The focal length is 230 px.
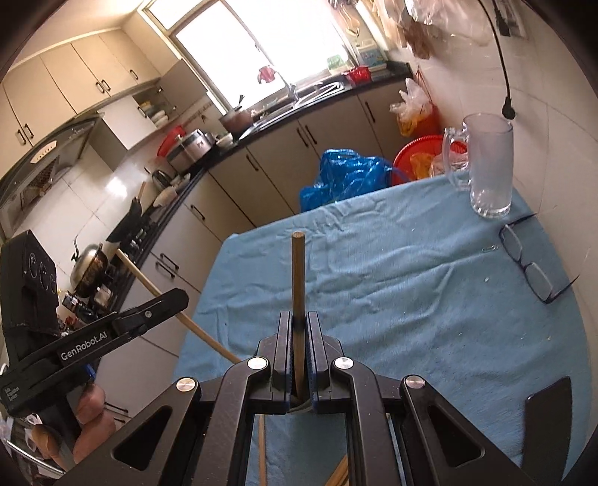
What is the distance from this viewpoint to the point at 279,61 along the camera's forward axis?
50.33 inches

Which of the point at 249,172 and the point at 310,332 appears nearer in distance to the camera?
the point at 310,332

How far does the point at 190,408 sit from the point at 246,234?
1.813 feet

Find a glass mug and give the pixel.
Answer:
(488,164)

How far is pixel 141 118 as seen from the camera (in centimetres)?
119.4

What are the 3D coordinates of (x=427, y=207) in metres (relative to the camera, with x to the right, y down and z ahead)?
(0.234, -0.089, 0.348)

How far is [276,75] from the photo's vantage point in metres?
1.201

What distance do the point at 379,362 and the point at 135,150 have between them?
198.6 centimetres

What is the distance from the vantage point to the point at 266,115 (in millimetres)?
1544

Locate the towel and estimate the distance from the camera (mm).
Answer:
[392,283], 301 mm

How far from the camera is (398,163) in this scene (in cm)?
68.7

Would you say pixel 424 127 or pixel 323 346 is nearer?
pixel 323 346

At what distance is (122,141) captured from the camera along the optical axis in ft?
3.454

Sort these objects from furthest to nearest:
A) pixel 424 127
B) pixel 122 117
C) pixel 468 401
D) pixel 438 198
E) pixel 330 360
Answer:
pixel 122 117 > pixel 424 127 > pixel 438 198 > pixel 468 401 > pixel 330 360

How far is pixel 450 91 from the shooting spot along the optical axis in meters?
0.508

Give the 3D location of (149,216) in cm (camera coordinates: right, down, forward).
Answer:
(-92.0, -26.5, 122.7)

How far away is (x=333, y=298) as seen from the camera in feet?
1.108

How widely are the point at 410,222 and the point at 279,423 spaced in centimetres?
36.9

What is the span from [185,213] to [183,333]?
677 mm
